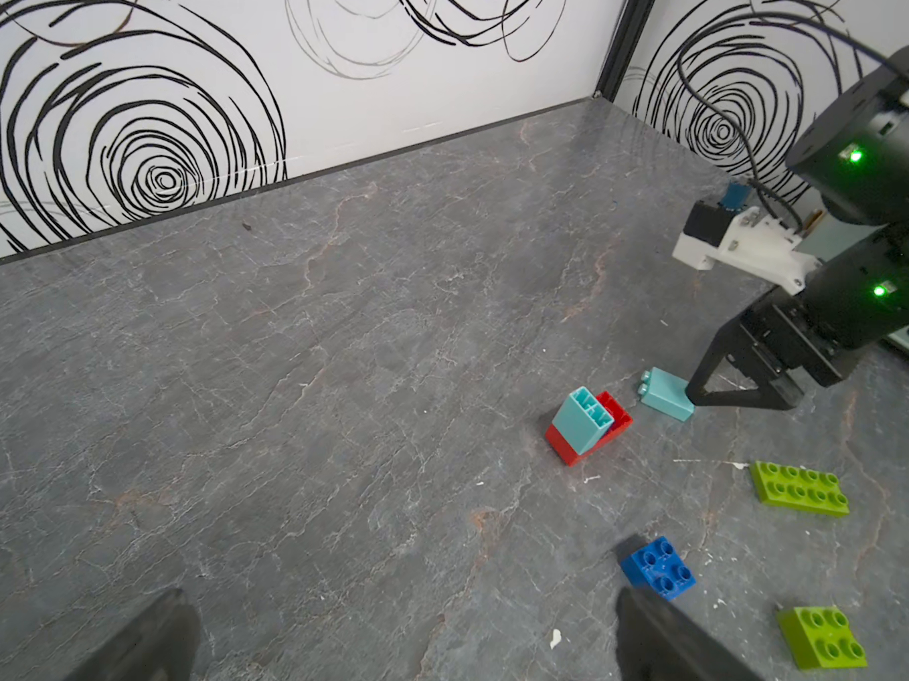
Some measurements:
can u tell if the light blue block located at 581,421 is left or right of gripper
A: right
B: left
A
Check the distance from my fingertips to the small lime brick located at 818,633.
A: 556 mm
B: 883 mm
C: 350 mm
C
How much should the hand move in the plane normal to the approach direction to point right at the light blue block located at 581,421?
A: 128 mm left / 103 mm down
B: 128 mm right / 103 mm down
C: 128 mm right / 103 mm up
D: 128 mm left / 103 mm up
B
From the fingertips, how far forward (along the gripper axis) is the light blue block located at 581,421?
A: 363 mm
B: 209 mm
B
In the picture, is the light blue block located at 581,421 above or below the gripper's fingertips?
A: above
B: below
A
